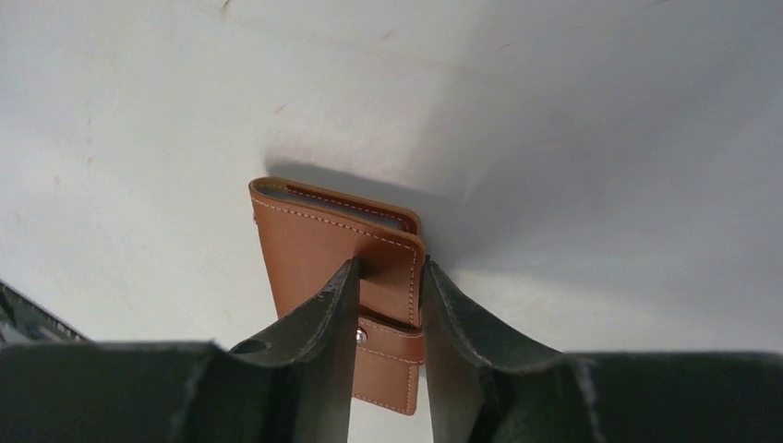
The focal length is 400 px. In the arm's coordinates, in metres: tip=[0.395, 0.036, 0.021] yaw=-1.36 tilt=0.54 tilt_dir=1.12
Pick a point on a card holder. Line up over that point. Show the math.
Card holder: at (324, 226)
Going straight down, the gripper lands at: (390, 266)
Gap right in the image: about -0.026 m
Gap up in the image: about 0.012 m
Image right, in the arm's axes = (cos(yaw), sin(yaw)) = (cos(-1.36), sin(-1.36)) = (0.209, -0.978)
Image up, in the arm's axes = (-sin(yaw), cos(yaw)) = (0.978, 0.209)
Move = gap right * image right + gap up * image up = -0.026 * (0.209, -0.978) + 0.012 * (0.978, 0.209) = (0.006, 0.028) m
Target = tip + move = (0.395, 0.036) + (0.006, 0.028) = (0.401, 0.064) m
Length of the move = sqrt(0.006^2 + 0.028^2) = 0.029 m
Already lined up (within 0.02 m)? 0.029 >= 0.02, so no
